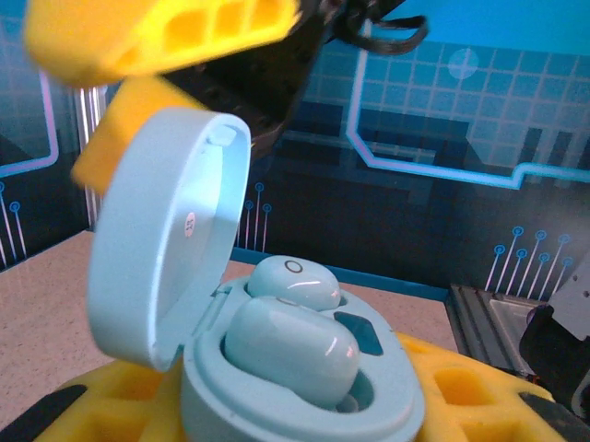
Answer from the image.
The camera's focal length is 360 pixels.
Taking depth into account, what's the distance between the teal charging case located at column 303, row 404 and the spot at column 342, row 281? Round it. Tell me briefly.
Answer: Approximately 25 in.
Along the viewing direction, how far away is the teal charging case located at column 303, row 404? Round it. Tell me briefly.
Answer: Depth: 2 in.
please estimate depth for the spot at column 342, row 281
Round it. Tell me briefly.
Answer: I'd say 26 in.
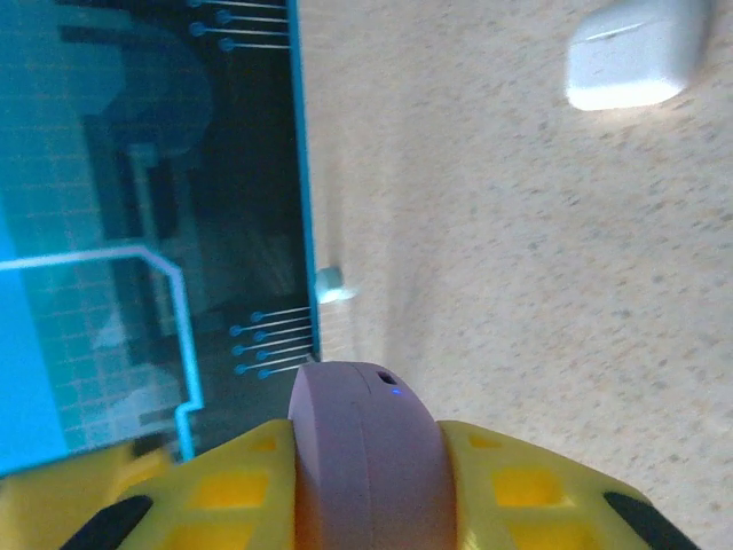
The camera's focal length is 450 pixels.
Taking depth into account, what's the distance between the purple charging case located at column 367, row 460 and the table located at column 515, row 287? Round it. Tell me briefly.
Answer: Approximately 10 in.
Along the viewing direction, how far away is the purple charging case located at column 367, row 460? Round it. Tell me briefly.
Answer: Depth: 3 in.
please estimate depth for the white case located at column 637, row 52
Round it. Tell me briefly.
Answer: I'd say 7 in.
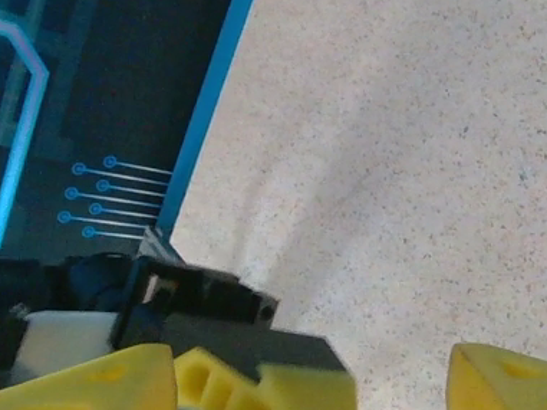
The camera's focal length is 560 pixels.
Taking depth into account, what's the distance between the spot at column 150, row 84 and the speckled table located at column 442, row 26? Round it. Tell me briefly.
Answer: Approximately 18 in.
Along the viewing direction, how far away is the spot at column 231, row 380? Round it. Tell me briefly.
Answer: Depth: 6 in.
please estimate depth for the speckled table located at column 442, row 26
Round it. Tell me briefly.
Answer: I'd say 18 in.
